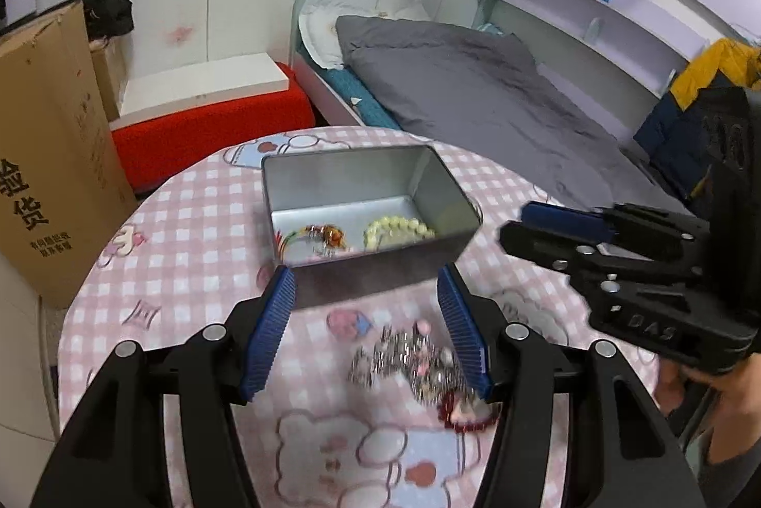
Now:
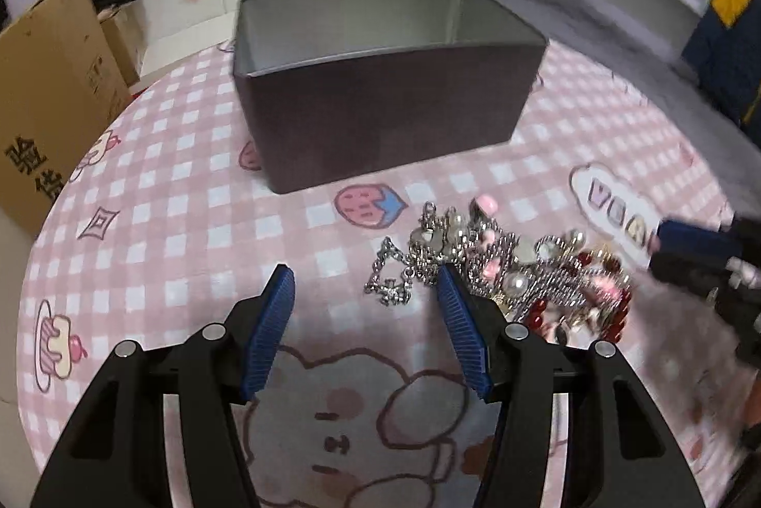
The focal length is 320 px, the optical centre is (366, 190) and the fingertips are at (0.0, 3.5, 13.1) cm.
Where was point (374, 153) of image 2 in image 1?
[353, 288]
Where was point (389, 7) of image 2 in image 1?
[372, 168]
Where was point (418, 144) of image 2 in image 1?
[383, 285]
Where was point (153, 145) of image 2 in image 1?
[181, 254]
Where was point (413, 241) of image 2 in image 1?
[376, 350]
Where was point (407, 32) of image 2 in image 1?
[383, 185]
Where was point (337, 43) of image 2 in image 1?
[331, 193]
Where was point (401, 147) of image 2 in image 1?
[371, 285]
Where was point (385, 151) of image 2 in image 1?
[360, 287]
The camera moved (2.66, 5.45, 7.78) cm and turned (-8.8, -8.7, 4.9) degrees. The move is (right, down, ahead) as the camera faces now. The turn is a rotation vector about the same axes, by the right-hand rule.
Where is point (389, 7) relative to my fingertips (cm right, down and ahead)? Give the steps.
Match in image 1: (372, 168)
Lens distortion: too large to triangulate
Estimated depth ≈ 17.8 cm
Right of the camera ≈ 1.5 cm
Down from the camera ≈ -11.6 cm
Offset = (right, down, depth) - fingertips = (1.5, -11.6, 17.8) - (0.0, 3.5, 13.1) = (1.5, -15.1, 4.7) cm
Would the fingertips close on that exact spot? no
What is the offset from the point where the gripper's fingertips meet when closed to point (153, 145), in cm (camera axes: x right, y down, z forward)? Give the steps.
Match in image 1: (181, 254)
Lens distortion: too large to triangulate
Estimated depth ≈ 16.9 cm
Right of the camera ≈ -13.5 cm
Down from the camera ≈ -2.8 cm
Offset = (right, down, depth) - fingertips = (-13.5, -2.8, 16.9) - (0.0, 3.5, 13.1) = (-13.5, -6.3, 3.8) cm
Would the fingertips close on that exact spot? no
